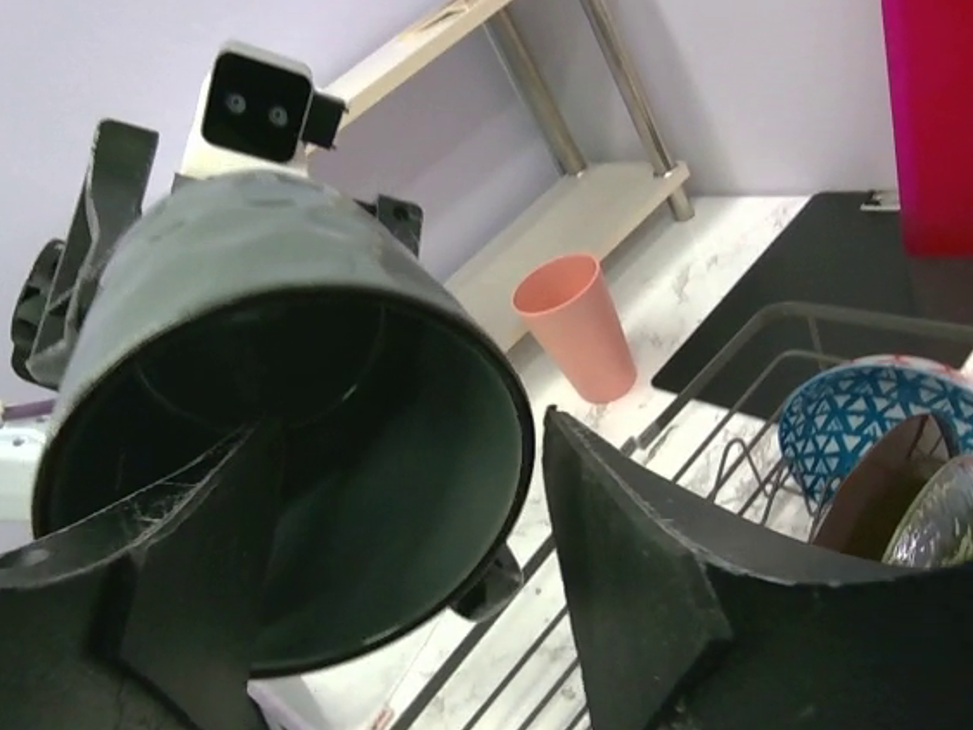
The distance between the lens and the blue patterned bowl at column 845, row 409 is 15.1 in.
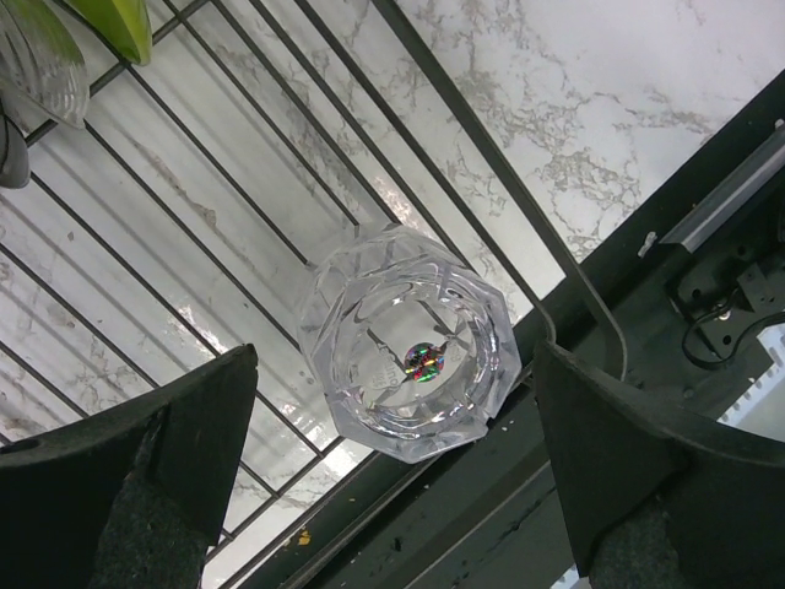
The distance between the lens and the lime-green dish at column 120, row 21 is 5.5 in.
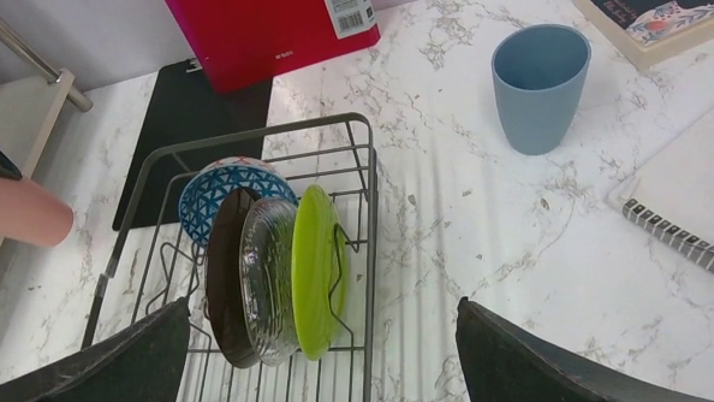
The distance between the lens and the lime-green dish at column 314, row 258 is 13.9 in.
